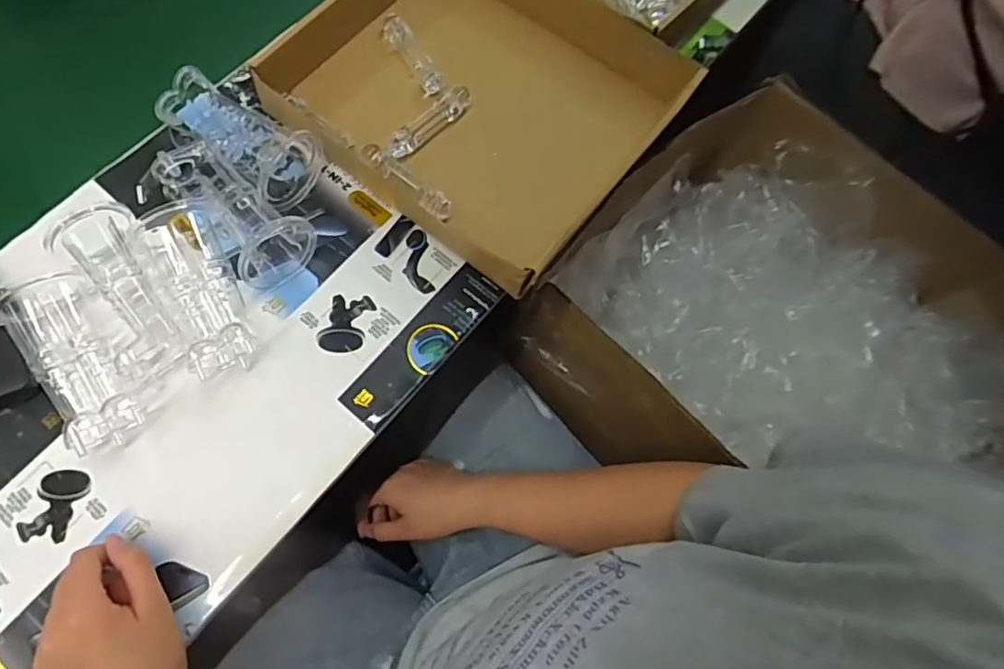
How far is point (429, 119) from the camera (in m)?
0.529
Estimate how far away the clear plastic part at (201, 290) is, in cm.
46.2
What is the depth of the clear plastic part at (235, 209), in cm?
48.6
